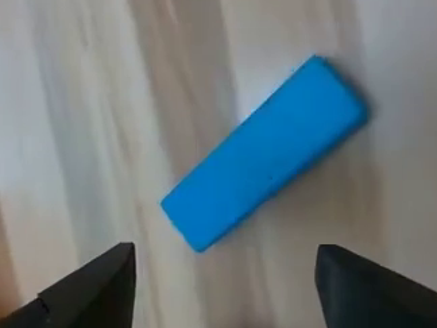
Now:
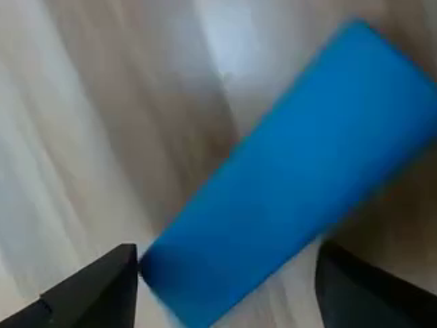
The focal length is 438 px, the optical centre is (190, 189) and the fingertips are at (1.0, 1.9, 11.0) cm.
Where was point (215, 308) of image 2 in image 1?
[207, 233]
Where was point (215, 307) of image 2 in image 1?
[207, 232]
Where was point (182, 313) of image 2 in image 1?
[188, 235]
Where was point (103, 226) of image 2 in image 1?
[143, 177]
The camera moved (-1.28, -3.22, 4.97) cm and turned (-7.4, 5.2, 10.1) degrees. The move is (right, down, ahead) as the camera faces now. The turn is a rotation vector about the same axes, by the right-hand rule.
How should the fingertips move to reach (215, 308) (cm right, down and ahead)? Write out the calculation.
Match in image 1: (207, 233)
Lens distortion: small
With the camera's turn undone = (207, 233) rotated by (7.4, -5.2, -10.1) degrees = (170, 176)
Shift in y = 176 − 308 = -132 px
Pixels from centre = 176 − 189 = -13 px
Depth = (focal length × move down − pixels from centre × move ahead) ÷ shift = (438 × (-3.22) − (-13) × 4.97) ÷ (-132) = (-1410.36 − (-64.61)) ÷ (-132) = -1345.75 ÷ (-132) = 10.2 cm
Right of the camera = (x − centre x) × depth ÷ focal length = (215 − 190) × 10.2 ÷ 438 = 0.6 cm
Down from the camera = (y − centre y) × depth ÷ focal length = (308 − 189) × 10.2 ÷ 438 = 2.8 cm
Offset = (right, down, depth) − fingertips = (0.6, 2.8, 10.2) − (1.0, 1.9, 11.0) = (-0.4, 0.9, -0.8) cm
If I closed now, would that point be between the fingertips? yes
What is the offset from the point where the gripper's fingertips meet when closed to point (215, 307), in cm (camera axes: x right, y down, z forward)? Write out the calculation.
Match in image 1: (207, 232)
Lens distortion: small
With the camera's turn undone = (207, 232) rotated by (7.4, -5.2, -10.1) degrees = (170, 175)
Shift in y = 175 − 307 = -132 px
Pixels from centre = 175 − 189 = -14 px
Depth = (focal length × move down − pixels from centre × move ahead) ÷ shift = (438 × (-3.22) − (-14) × 4.97) ÷ (-132) = (-1410.36 − (-69.58)) ÷ (-132) = -1340.78 ÷ (-132) = 10.2 cm
Right of the camera = (x − centre x) × depth ÷ focal length = (215 − 190) × 10.2 ÷ 438 = 0.6 cm
Down from the camera = (y − centre y) × depth ÷ focal length = (307 − 189) × 10.2 ÷ 438 = 2.7 cm
Offset = (right, down, depth) − fingertips = (0.6, 2.7, 10.2) − (1.0, 1.9, 11.0) = (-0.4, 0.8, -0.8) cm
If I closed now, would that point be between the fingertips? yes
